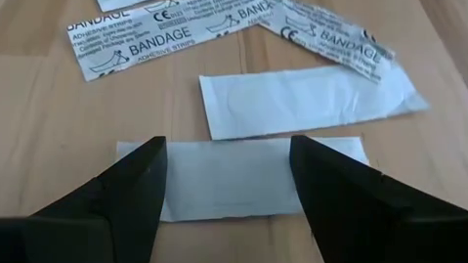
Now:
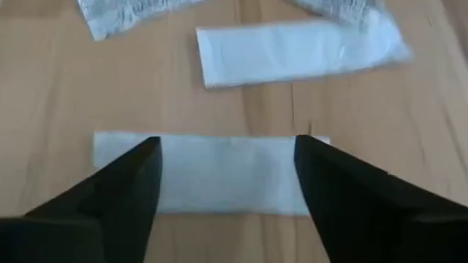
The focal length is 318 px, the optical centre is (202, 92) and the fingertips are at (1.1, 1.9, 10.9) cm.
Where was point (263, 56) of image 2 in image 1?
[272, 103]
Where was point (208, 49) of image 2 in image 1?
[212, 97]
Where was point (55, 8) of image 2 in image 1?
[43, 44]
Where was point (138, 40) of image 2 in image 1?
[134, 82]
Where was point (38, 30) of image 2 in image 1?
[21, 68]
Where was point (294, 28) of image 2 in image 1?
[304, 74]
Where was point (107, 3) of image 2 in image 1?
[102, 41]
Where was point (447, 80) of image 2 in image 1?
[467, 133]
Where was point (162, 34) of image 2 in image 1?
[161, 76]
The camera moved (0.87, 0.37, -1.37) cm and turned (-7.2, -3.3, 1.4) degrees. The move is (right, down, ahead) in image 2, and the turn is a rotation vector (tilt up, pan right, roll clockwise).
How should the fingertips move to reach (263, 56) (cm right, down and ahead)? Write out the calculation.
In image 1: (272, 103)
Lens distortion: small
With the camera's turn undone = (272, 103) rotated by (7.2, 3.3, -1.4) degrees = (292, 61)
Disparity in x = 292 - 263 = 29 px
Pixels from centre = 292 - 202 = 90 px
Depth = (focal length * move right - pixels from centre * move ahead) / disparity = (318 * 0.87 - 90 * (-1.37)) / 29 = (276.66 - (-123.3)) / 29 = 399.96 / 29 = 13.8 cm
Right of the camera = (x - centre x) * depth / focal length = (263 - 202) * 13.8 / 318 = 2.6 cm
Down from the camera = (y - centre y) * depth / focal length = (56 - 92) * 13.8 / 318 = -1.6 cm
From the fingertips = (right, down, depth) - fingertips = (2.6, -1.6, 13.8) - (1.1, 1.9, 10.9) = (1.5, -3.5, 2.9) cm
Is that point where the fingertips would close? no
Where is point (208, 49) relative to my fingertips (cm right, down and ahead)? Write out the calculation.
In image 1: (212, 97)
Lens distortion: small
With the camera's turn undone = (212, 97) rotated by (7.2, 3.3, -1.4) degrees = (230, 56)
Disparity in x = 230 - 208 = 22 px
Pixels from centre = 230 - 202 = 28 px
Depth = (focal length * move right - pixels from centre * move ahead) / disparity = (318 * 0.87 - 28 * (-1.37)) / 22 = (276.66 - (-38.36)) / 22 = 315.02 / 22 = 14.3 cm
Right of the camera = (x - centre x) * depth / focal length = (208 - 202) * 14.3 / 318 = 0.3 cm
Down from the camera = (y - centre y) * depth / focal length = (49 - 92) * 14.3 / 318 = -1.9 cm
From the fingertips = (right, down, depth) - fingertips = (0.3, -1.9, 14.3) - (1.1, 1.9, 10.9) = (-0.8, -3.8, 3.4) cm
Is that point where the fingertips would close? no
